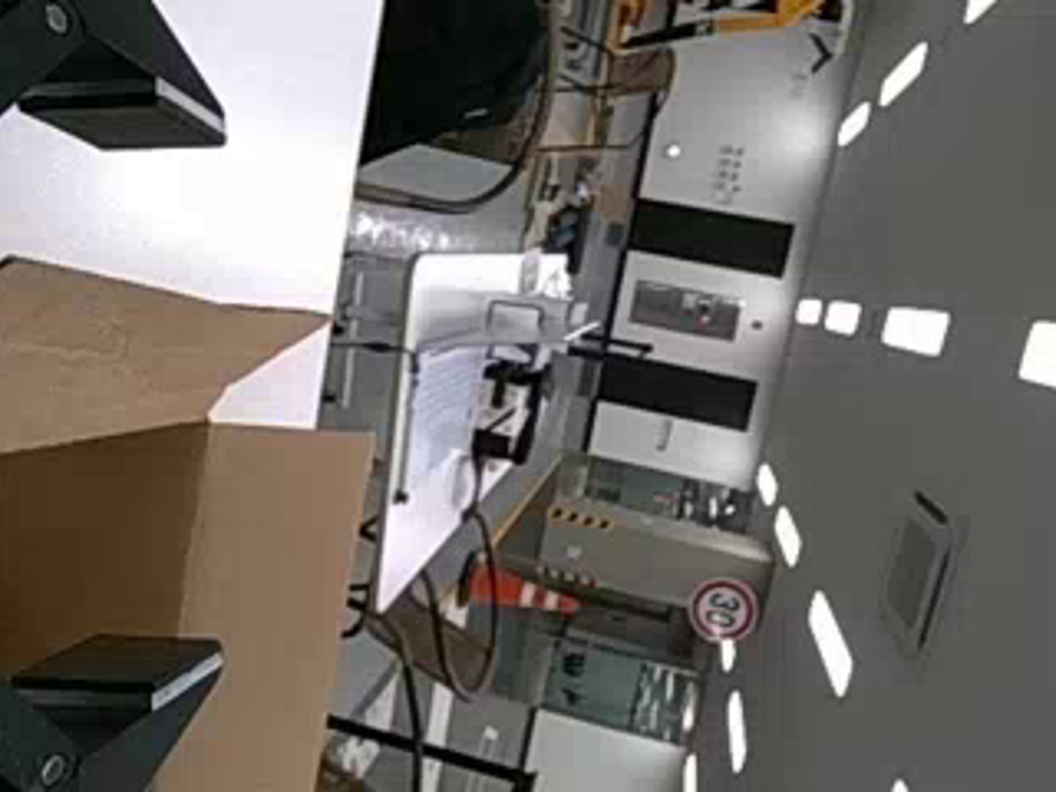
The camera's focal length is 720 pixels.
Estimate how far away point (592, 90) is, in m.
4.106
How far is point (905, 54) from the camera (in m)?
7.186
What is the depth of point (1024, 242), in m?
3.695
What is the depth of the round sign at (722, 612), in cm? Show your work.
True size ≈ 44.9 cm
Edge pixels: (691, 612), (757, 612)
Apparent size = 757 − 691 = 66 px
Depth = focal length × true size / apparent size = 720 × 44.9 / 66 = 489.8 cm
